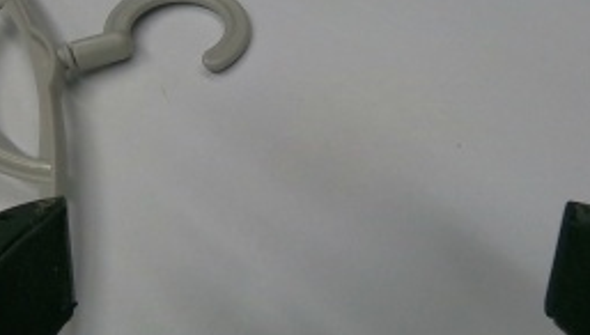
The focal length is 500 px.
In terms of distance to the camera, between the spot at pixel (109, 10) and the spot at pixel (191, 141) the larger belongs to the spot at pixel (109, 10).
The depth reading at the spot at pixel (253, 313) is 157 millimetres.
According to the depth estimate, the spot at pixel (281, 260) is 167 millimetres from the camera.
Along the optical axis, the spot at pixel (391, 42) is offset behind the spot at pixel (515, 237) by 53 millimetres.
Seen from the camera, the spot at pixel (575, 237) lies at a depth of 82 millimetres.
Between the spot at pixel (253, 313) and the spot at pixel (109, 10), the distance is 170 millimetres.
